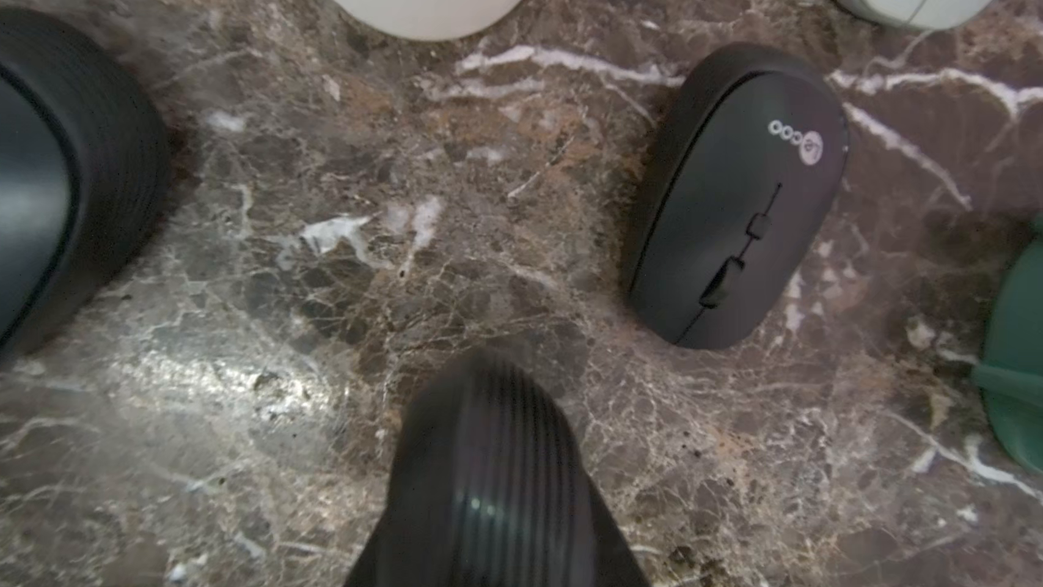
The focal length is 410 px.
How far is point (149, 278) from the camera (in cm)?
12.2
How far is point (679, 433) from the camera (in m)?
0.16
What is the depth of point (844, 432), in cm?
17.6
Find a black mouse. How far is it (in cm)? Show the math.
Pixel: (740, 184)
Edges: (650, 159), (813, 239)
Span in pixels = √((813 − 650)² + (239 − 159)²) = 182 px
Actual span ≈ 5.8 cm
Depth = focal length × actual span ÷ span in pixels = 410 × 5.8 ÷ 182 = 13.1 cm
